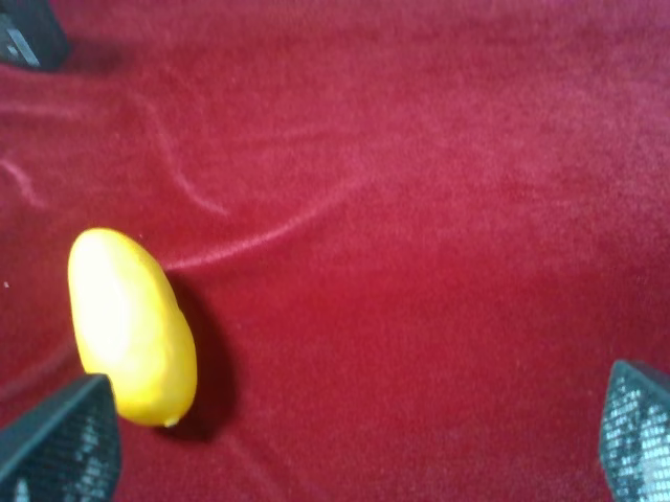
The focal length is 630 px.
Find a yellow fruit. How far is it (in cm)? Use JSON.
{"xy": [133, 337], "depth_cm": 33.0}
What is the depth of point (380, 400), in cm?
36.2
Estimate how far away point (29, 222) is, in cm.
44.5
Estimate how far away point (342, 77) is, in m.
0.496
